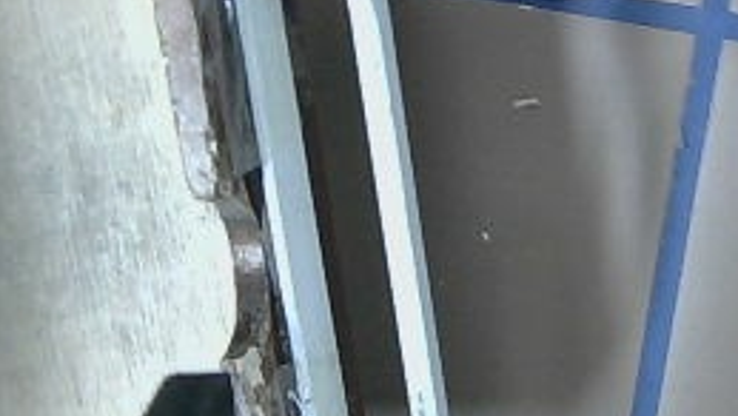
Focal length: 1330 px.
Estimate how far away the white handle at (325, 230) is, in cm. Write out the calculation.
True span ≈ 3.6 cm
Edge pixels: (273, 239), (416, 217)
Span in the image = √((416 - 273)² + (239 - 217)²) = 145 px
Distance from the camera = focal length · true span / span in the image = 1330 · 3.6 / 145 = 33.0 cm
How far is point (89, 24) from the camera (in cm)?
37.6
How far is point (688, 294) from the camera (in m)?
0.479
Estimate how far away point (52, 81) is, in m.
0.380
